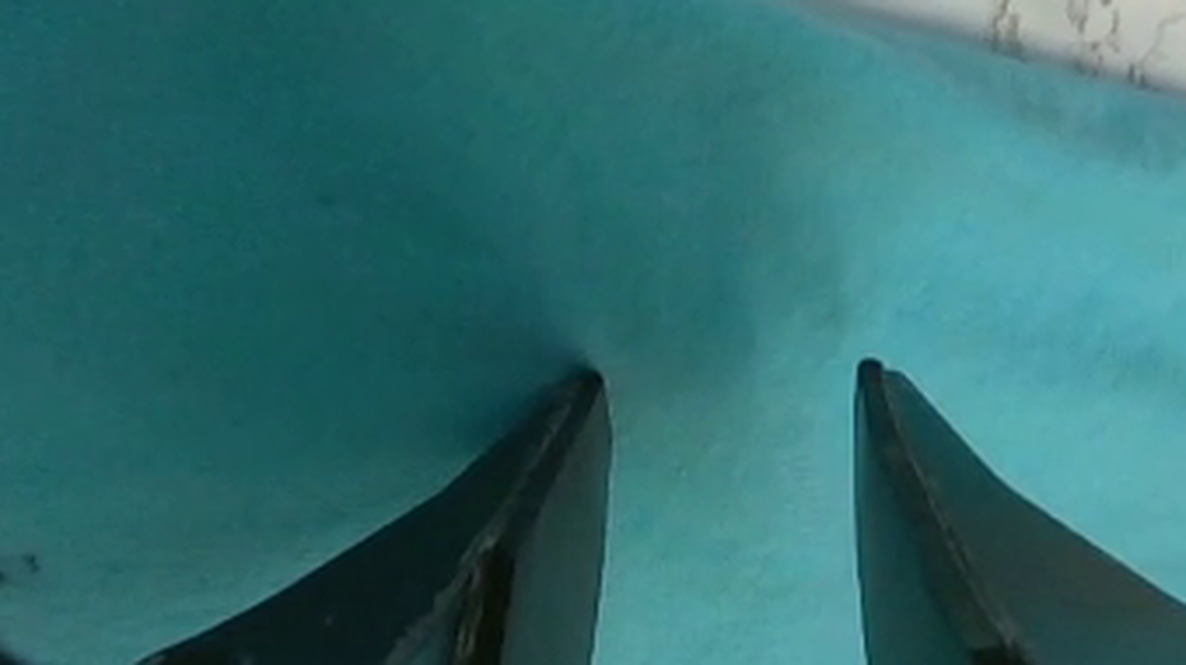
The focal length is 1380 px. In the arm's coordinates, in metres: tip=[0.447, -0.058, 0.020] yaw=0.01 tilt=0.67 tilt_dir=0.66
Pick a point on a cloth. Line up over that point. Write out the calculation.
Cloth: at (110, 187)
Spot straight below the gripper: (682, 367)
Gap right in the picture ≈ -0.054 m
Gap up in the picture ≈ 0.038 m
Picture right, in the arm's axes = (cos(yaw), sin(yaw)) = (cos(0.01), sin(0.01)) = (1.000, 0.010)
Picture up, in the arm's axes = (-sin(yaw), cos(yaw)) = (-0.010, 1.000)
Move = gap right × picture right + gap up × picture up = -0.054 × (1.000, 0.010) + 0.038 × (-0.010, 1.000) = (-0.054, 0.037) m
Goal = tip + move = (0.447, -0.058) + (-0.054, 0.037) = (0.393, -0.021) m
Length of the move = √((-0.054)² + 0.037²) = 0.065 m
Lined up before the move (within 0.02 m)? 0.065 ≥ 0.02, so no
